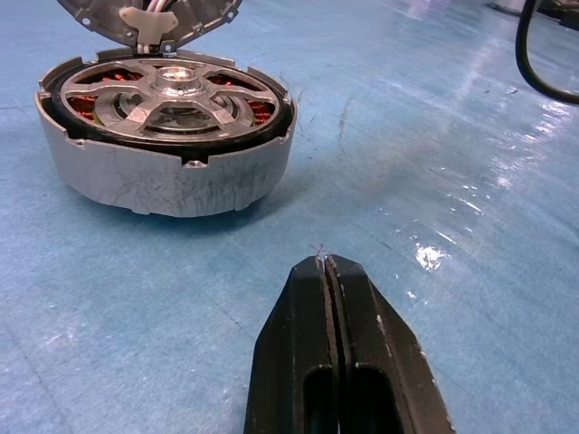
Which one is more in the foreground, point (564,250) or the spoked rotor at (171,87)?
The spoked rotor at (171,87).
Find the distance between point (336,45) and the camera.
36.1 centimetres.
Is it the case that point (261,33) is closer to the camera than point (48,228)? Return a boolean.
False
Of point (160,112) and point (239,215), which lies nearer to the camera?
Point (160,112).
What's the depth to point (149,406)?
9.2 centimetres.
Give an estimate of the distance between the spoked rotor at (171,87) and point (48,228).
6.8 centimetres.
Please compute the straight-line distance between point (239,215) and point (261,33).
26.4 centimetres.
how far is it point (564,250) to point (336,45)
28.2 centimetres.
